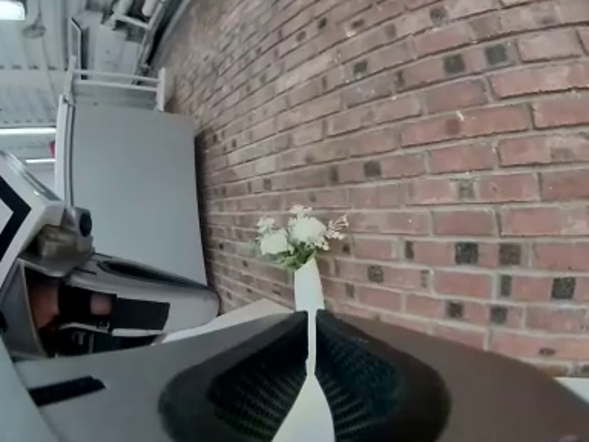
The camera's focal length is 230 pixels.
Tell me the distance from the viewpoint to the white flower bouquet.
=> roughly 19.3 inches
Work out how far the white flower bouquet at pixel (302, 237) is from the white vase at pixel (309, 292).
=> roughly 5.9 inches
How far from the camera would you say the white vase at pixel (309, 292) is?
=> roughly 21.0 inches
